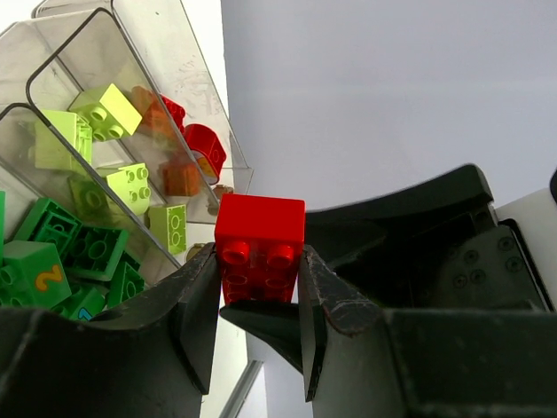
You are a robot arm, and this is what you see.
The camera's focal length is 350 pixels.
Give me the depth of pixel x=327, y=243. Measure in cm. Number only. 18.3
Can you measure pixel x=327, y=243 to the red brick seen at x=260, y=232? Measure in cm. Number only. 6.8
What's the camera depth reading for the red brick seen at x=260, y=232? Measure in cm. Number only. 12.4
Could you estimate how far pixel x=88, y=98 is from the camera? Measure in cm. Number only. 23.3
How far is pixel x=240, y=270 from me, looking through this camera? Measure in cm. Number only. 13.7
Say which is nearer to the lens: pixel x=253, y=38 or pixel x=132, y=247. pixel x=132, y=247
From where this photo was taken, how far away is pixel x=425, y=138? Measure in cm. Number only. 49.2
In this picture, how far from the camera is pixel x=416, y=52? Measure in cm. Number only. 46.4
